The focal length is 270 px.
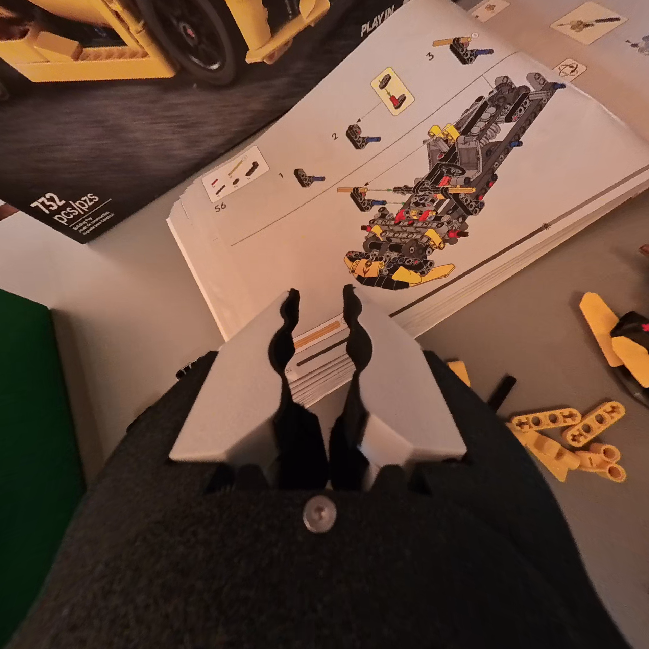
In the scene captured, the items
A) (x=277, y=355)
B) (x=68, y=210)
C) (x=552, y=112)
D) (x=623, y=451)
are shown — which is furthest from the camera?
(x=68, y=210)

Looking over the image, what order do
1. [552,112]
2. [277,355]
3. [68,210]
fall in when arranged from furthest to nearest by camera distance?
[68,210] > [552,112] > [277,355]

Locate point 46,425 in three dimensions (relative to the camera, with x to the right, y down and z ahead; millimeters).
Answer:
(-176, 64, 172)

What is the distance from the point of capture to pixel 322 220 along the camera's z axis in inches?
7.62

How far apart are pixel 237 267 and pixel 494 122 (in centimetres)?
19.2

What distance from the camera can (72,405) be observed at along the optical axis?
0.196 metres

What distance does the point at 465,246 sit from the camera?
0.542 ft

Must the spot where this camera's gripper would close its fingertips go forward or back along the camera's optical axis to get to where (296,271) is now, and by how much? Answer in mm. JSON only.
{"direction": "forward", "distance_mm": 36}

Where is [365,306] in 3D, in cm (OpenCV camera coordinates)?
(1.8, -0.8, 11.9)

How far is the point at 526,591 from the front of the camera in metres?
0.041

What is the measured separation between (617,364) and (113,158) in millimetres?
331

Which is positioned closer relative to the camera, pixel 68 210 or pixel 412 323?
pixel 412 323

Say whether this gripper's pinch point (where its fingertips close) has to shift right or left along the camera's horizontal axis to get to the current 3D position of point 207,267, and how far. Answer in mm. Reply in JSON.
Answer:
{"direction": "left", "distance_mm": 88}

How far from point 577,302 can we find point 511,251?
0.045 m

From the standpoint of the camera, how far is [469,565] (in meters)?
0.044

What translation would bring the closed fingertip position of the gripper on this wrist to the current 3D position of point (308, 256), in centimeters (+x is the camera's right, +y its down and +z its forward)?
(-1.1, -3.3, 3.7)

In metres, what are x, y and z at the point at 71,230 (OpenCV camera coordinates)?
(-0.202, -0.075, 0.217)

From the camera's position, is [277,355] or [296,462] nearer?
[277,355]

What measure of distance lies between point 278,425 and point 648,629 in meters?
0.185

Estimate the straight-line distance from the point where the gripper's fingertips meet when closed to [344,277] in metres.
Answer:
0.035

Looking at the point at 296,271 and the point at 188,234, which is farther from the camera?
the point at 188,234

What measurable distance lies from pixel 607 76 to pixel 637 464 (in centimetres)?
23.8

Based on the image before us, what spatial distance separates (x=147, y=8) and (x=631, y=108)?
0.954 ft

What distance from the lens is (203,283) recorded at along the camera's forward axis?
0.661ft

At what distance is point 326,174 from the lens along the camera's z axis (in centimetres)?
20.1

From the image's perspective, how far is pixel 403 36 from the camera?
19.0 centimetres

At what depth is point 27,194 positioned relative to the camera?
18.5cm
